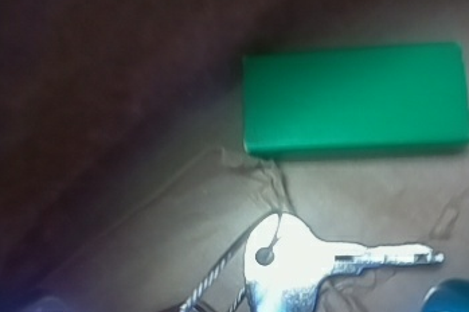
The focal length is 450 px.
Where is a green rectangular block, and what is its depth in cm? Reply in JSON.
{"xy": [380, 100], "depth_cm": 11.9}
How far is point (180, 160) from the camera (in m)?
0.136
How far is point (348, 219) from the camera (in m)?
0.124
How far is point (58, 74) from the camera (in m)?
0.108
